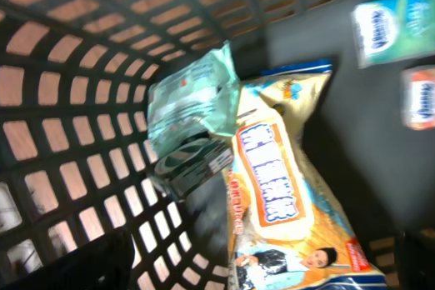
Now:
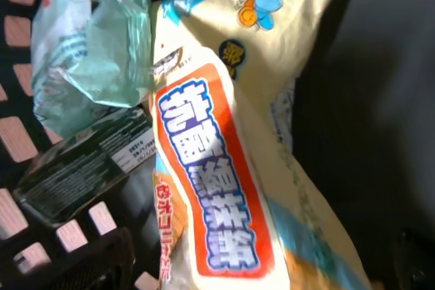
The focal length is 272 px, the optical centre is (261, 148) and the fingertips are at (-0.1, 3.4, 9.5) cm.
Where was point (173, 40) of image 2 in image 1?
[251, 104]
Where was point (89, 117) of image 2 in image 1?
[175, 145]
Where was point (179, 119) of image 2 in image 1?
[252, 142]
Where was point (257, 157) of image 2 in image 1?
[297, 160]
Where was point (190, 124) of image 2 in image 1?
[259, 145]
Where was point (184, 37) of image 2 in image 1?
[257, 103]
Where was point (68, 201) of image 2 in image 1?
[187, 187]
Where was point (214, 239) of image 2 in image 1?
[269, 206]
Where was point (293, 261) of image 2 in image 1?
[315, 209]
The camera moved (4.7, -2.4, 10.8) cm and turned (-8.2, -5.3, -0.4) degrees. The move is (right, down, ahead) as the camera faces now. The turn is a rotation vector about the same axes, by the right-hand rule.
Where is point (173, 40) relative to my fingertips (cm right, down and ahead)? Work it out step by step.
Match in image 1: (251, 104)
Lens distortion: small
Without the rotation = (251, 104) rotated by (8.2, 5.3, 0.4) degrees = (277, 63)
Disparity in x = 277 − 173 = 104 px
Pixels from centre = 277 − 261 = 16 px
Depth = (focal length × move right − pixels from centre × move ahead) ÷ disparity = (272 × 4.7 − 16 × 10.8) ÷ 104 = (1278.4 − 172.8) ÷ 104 = 1105.6 ÷ 104 = 10.6 cm
Right of the camera = (x − centre x) × depth ÷ focal length = (173 − 261) × 10.6 ÷ 272 = -3.4 cm
Down from the camera = (y − centre y) × depth ÷ focal length = (40 − 148) × 10.6 ÷ 272 = -4.2 cm
From the fingertips = (right, down, depth) − fingertips = (-3.4, -4.2, 10.6) − (-0.1, 3.4, 9.5) = (-3.3, -7.6, 1.1) cm
Between the fingers? no
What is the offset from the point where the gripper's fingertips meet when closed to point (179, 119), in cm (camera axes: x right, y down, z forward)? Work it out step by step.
Match in image 1: (252, 142)
Lens distortion: small
Without the rotation = (252, 142) rotated by (8.2, 5.3, 0.4) degrees = (277, 103)
Disparity in x = 277 − 179 = 98 px
Pixels from centre = 277 − 261 = 16 px
Depth = (focal length × move right − pixels from centre × move ahead) ÷ disparity = (272 × 4.7 − 16 × 10.8) ÷ 98 = (1278.4 − 172.8) ÷ 98 = 1105.6 ÷ 98 = 11.3 cm
Right of the camera = (x − centre x) × depth ÷ focal length = (179 − 261) × 11.3 ÷ 272 = -3.4 cm
Down from the camera = (y − centre y) × depth ÷ focal length = (119 − 148) × 11.3 ÷ 272 = -1.2 cm
From the fingertips = (right, down, depth) − fingertips = (-3.4, -1.2, 11.3) − (-0.1, 3.4, 9.5) = (-3.3, -4.6, 1.8) cm
Between the fingers? no
